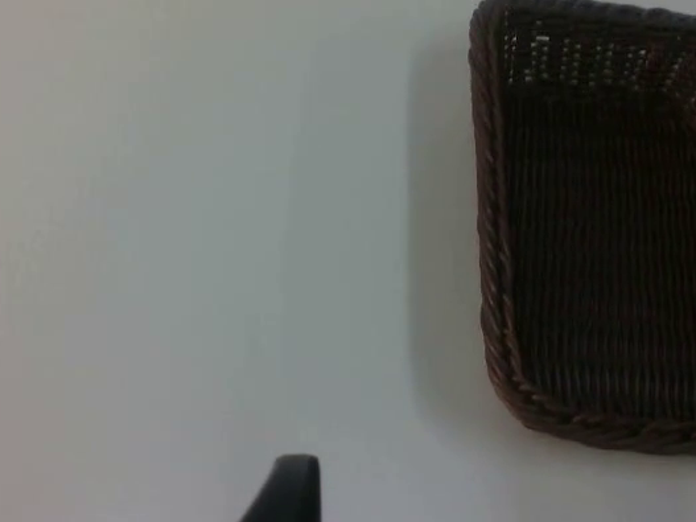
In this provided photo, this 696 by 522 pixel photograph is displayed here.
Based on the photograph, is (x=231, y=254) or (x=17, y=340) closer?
(x=17, y=340)

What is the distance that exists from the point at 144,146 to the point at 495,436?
0.881 feet

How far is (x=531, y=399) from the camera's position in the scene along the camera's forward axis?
359 mm

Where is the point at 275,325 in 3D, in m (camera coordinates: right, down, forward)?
(-0.040, 0.036, 0.442)

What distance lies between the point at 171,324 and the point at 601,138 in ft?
0.990

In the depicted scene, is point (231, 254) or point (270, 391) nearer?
point (270, 391)

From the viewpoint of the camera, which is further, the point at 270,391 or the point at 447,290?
the point at 447,290

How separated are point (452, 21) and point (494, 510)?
35.5 centimetres

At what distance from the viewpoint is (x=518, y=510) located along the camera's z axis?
1.325 ft

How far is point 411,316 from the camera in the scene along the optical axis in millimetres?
457

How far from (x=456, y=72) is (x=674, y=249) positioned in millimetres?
189

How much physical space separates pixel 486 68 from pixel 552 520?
0.837 feet

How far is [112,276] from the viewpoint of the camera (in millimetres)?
445

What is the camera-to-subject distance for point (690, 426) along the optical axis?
36.5 centimetres

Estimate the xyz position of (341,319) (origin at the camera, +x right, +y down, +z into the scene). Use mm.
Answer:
(-4, 32, 450)

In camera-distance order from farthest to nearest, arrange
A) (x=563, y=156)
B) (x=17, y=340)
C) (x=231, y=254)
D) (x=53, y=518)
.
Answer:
(x=563, y=156), (x=231, y=254), (x=17, y=340), (x=53, y=518)

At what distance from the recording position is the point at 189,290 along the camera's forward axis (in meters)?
0.447

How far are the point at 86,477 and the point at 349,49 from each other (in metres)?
0.333

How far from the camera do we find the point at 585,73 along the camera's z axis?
54.2 centimetres

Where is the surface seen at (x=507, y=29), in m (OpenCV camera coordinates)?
(0.100, -0.144, 0.514)

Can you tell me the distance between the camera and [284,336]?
0.439 m

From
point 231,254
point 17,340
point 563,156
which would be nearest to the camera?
point 17,340

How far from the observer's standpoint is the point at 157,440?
39.9 centimetres
